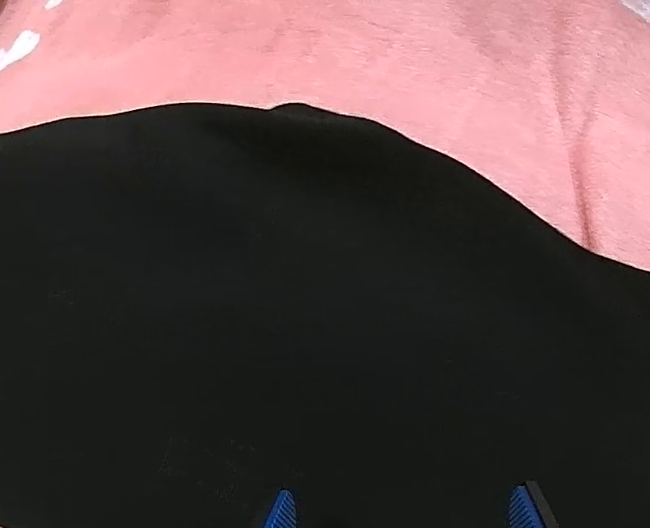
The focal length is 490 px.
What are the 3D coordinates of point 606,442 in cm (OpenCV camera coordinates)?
(10.8, 6.6, 15.7)

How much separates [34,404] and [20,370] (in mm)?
18

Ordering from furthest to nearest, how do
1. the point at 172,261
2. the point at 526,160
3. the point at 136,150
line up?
the point at 526,160 → the point at 136,150 → the point at 172,261

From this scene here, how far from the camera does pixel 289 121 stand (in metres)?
0.242

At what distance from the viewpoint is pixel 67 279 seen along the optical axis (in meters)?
0.193

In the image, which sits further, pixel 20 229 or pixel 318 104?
pixel 318 104

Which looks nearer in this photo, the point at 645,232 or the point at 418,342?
the point at 418,342

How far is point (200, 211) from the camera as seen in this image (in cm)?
21.2

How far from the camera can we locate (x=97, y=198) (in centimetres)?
21.3

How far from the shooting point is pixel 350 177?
0.767 feet

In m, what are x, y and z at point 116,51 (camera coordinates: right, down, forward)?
(-0.194, -0.203, 0.394)

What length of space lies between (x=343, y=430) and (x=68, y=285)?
0.131m

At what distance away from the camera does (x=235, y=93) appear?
331mm

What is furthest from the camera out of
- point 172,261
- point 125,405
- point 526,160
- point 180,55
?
point 180,55

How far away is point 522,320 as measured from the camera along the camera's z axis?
19.2 cm

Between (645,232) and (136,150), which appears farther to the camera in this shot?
(645,232)

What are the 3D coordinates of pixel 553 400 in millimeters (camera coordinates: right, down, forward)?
(88, 51, 169)

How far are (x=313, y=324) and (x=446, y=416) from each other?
61mm

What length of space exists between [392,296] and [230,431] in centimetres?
8.3

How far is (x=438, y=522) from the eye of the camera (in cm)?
14.2

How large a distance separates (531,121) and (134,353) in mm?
330

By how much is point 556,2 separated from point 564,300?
33.5 centimetres

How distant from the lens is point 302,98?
0.335 metres
